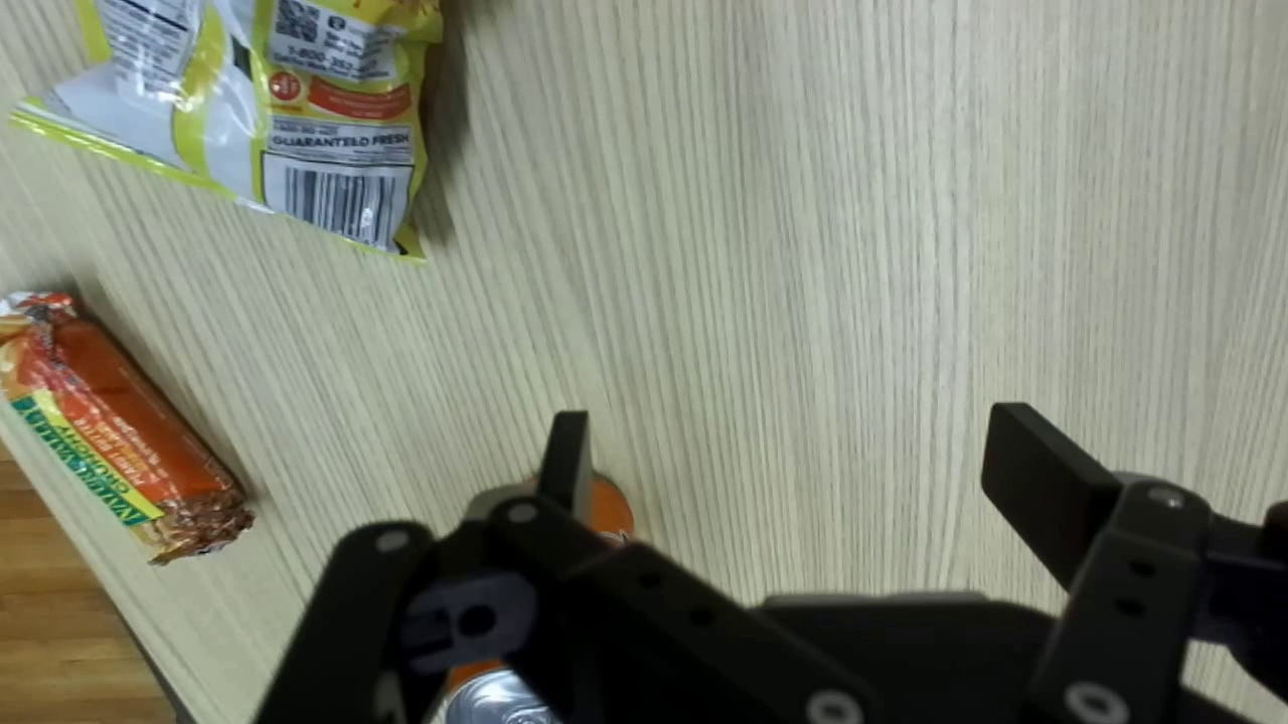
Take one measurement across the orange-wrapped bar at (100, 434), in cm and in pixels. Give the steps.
True span ≈ 4.6 cm
Edges: (64, 466), (155, 387)
Span in pixels = √((155 - 64)² + (466 - 387)²) = 121 px
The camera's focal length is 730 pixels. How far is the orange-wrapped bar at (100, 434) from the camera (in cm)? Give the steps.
Distance = focal length × true span / span in pixels = 730 × 4.6 / 121 = 27.8 cm
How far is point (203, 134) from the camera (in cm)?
21.0
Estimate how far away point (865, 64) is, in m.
0.240
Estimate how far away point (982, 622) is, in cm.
8.9
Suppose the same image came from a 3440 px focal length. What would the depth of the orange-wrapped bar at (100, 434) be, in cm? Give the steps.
Distance = focal length × true span / span in pixels = 3440 × 4.6 / 121 = 130.8 cm
